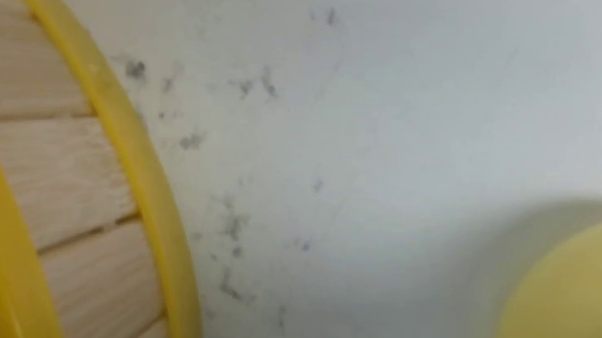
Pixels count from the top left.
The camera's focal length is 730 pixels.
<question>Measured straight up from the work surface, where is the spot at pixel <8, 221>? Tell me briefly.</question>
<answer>It's 2.2 in up.</answer>
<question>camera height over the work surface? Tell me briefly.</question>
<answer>The camera is at 5.6 in.</answer>
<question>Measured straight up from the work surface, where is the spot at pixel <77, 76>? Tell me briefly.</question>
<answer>Its height is 0.6 in.</answer>
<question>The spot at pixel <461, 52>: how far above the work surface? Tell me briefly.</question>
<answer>It's 0.0 in up.</answer>
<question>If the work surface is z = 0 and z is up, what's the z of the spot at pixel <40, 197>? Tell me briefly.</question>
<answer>Its height is 1.7 in.</answer>
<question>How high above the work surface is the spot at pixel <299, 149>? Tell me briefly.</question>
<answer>It's 0.0 in up.</answer>
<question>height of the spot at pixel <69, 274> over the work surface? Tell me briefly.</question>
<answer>It's 1.7 in up.</answer>
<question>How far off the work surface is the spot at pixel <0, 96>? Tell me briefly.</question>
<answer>It's 1.6 in up.</answer>
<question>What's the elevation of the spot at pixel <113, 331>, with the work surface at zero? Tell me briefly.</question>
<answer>It's 1.5 in up.</answer>
